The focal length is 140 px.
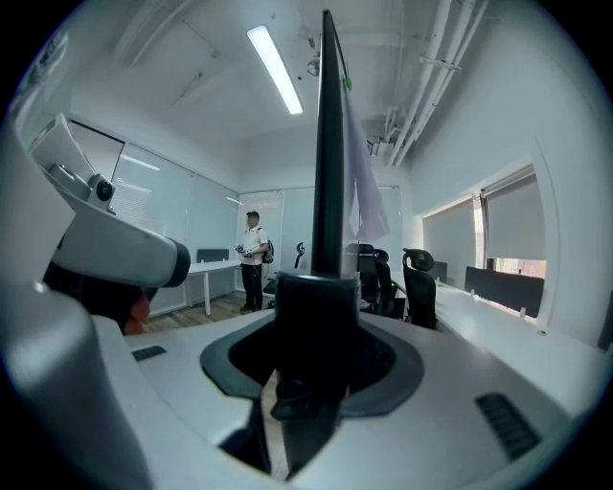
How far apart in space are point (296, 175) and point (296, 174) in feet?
0.069

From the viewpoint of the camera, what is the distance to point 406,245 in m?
2.320

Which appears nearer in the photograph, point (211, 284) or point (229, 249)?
point (211, 284)

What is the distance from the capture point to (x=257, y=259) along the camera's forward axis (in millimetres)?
2060

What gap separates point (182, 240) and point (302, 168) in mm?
2590

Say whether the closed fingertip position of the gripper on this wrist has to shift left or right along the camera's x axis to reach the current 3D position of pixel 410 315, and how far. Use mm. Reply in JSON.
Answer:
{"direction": "right", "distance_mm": 824}

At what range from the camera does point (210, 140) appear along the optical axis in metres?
2.169

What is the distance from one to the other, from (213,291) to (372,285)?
3.064 meters

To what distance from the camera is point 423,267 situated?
2.630 feet

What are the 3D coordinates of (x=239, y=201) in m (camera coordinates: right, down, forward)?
(-1.632, -0.980, 3.166)

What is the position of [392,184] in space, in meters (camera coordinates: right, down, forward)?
(1.556, -1.097, 2.382)

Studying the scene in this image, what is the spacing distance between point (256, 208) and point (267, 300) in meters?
1.980

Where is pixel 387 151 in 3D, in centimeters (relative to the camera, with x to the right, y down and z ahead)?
(146.5, -170.5, 224.7)

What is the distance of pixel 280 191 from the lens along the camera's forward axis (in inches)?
114.09

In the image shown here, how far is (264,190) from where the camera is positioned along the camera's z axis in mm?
2981

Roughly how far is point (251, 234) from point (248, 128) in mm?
2427

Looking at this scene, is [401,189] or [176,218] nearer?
[176,218]

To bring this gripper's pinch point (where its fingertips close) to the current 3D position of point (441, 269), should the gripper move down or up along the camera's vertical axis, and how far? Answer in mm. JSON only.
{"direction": "down", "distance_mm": 294}

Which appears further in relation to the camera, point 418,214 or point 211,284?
point 211,284

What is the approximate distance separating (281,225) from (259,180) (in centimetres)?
118.7

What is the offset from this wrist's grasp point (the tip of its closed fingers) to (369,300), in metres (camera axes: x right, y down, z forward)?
(0.875, 0.773, 1.810)

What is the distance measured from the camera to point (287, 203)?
2.862 metres

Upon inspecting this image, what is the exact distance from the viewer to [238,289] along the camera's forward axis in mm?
3086

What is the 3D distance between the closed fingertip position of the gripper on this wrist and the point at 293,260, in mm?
2755

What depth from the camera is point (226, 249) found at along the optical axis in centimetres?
290.0
